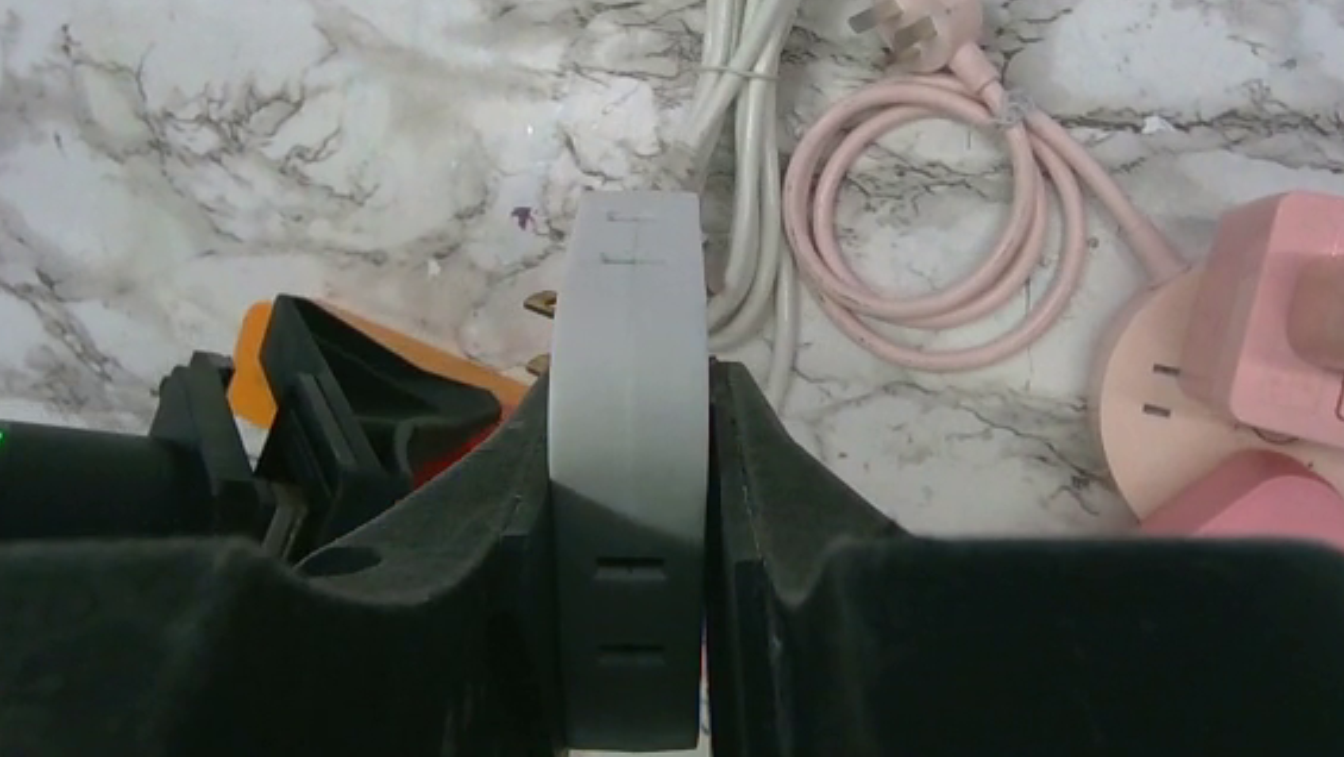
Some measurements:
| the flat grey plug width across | 16mm |
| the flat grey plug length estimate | 68mm |
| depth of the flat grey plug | 98mm |
